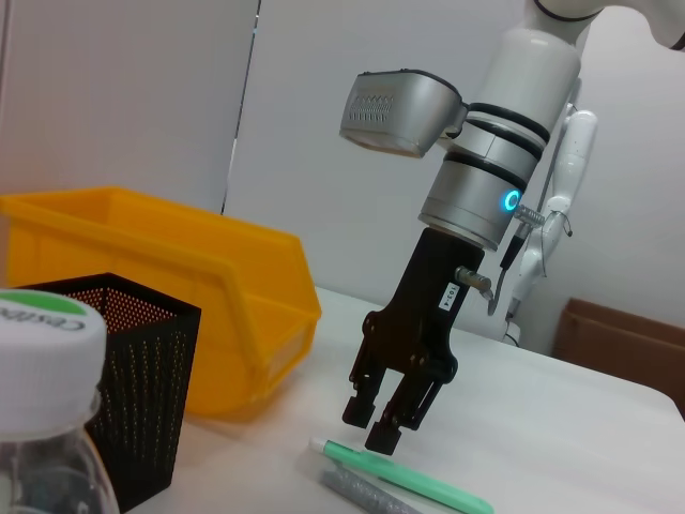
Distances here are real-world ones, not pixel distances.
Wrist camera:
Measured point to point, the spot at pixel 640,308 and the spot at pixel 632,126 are 29.2 in apart.
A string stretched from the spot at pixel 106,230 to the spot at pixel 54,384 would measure 13.6 in.
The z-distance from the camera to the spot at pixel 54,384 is 4.8 in.
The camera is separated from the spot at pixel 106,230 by 17.6 in.
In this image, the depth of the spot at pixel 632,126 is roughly 101.0 in.
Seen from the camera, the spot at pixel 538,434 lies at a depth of 22.5 in.
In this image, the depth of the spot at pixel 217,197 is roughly 35.6 in.
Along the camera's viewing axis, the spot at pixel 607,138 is 102.2 in out.
